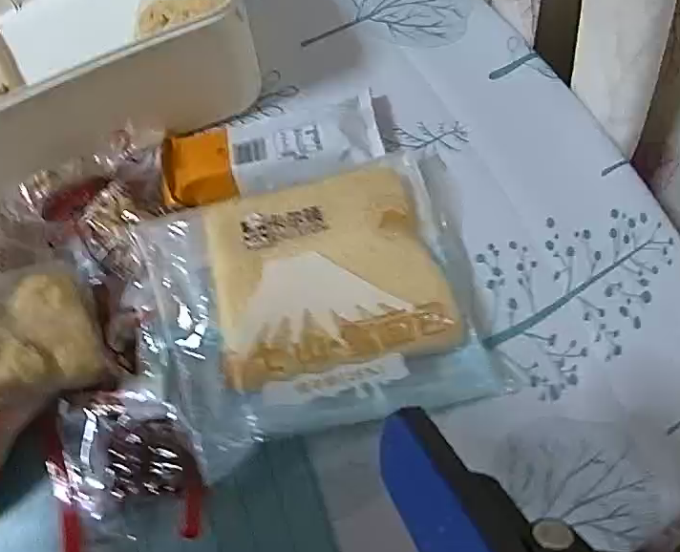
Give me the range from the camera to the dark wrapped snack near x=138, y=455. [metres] Estimated at 0.252 m.
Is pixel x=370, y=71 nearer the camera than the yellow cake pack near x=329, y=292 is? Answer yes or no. No
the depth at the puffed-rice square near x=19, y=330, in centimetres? 23.6 cm from the camera.
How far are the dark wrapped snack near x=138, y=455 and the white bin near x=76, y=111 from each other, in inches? About 7.0 in, straight-line.
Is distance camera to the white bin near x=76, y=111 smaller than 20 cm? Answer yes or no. No
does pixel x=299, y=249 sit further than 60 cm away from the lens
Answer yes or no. No
